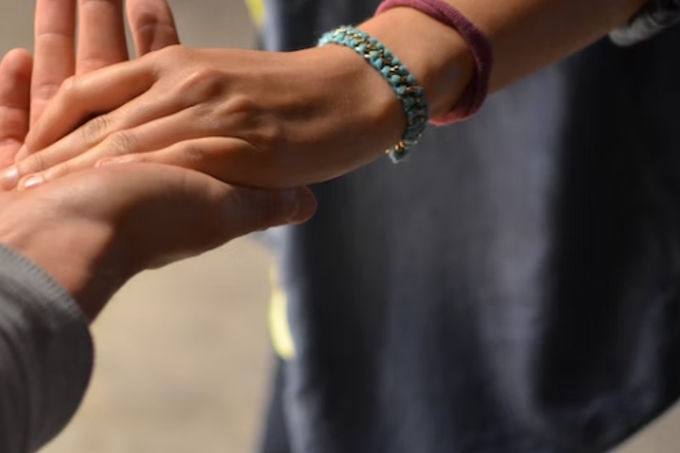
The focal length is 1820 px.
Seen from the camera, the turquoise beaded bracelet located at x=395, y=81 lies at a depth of eighty-two centimetres.
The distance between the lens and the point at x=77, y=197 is seventy-three centimetres.
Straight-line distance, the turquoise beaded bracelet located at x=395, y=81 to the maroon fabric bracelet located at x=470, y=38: four centimetres.
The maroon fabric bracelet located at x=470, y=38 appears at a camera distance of eighty-four centimetres.
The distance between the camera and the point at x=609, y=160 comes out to one hundred eight centimetres.
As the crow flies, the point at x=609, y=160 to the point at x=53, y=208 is forty-seven centimetres.
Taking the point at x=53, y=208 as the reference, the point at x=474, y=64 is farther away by twelve centimetres.
